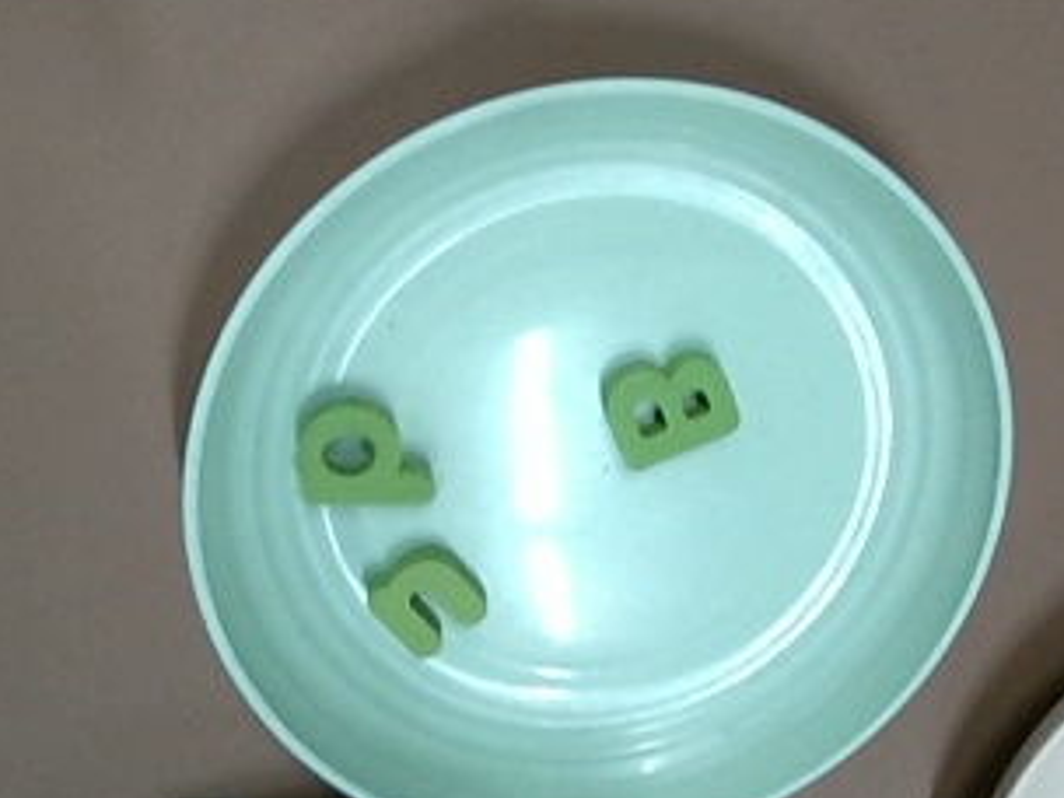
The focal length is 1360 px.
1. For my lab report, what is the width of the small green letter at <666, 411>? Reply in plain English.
That'd be about 29 millimetres.
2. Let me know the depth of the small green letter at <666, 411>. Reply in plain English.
Looks like 326 millimetres.
